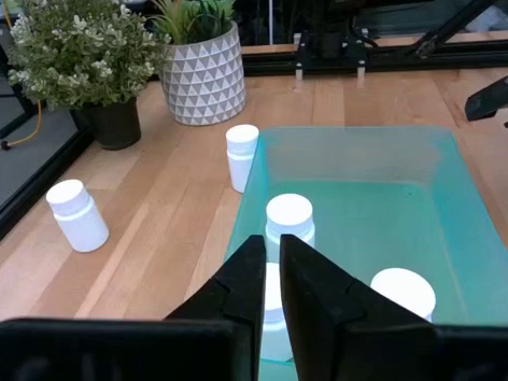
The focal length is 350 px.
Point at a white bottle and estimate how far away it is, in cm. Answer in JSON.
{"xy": [68, 197], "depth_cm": 33.5}
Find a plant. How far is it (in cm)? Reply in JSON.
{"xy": [87, 56], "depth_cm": 40.0}
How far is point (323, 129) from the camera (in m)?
0.370
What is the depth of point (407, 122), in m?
0.488
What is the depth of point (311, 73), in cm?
64.8
